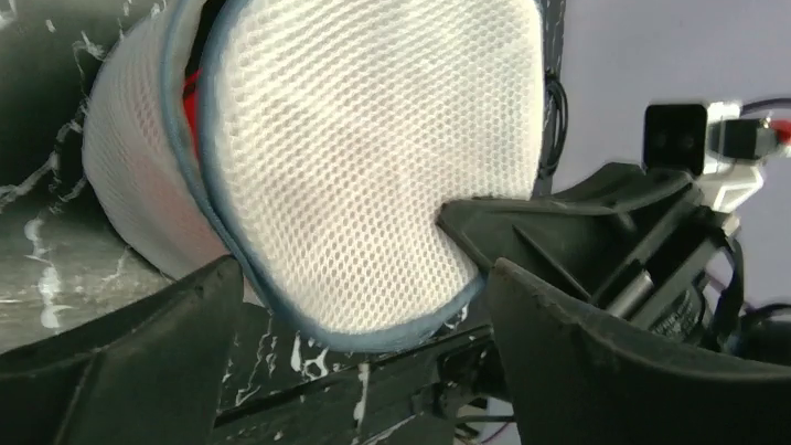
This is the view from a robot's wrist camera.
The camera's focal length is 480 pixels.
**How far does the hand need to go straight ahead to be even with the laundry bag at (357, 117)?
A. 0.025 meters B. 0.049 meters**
B

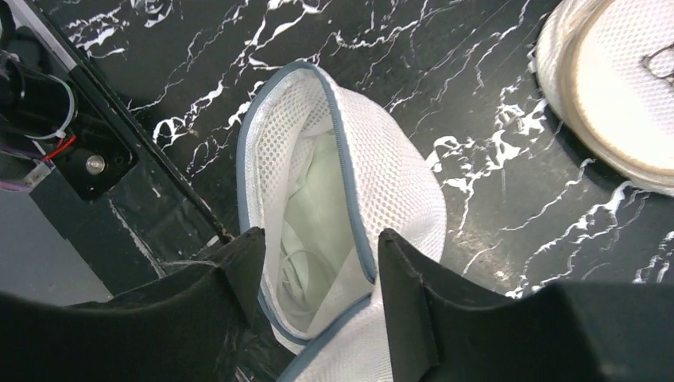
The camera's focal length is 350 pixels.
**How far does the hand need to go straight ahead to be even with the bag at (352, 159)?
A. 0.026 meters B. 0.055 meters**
B

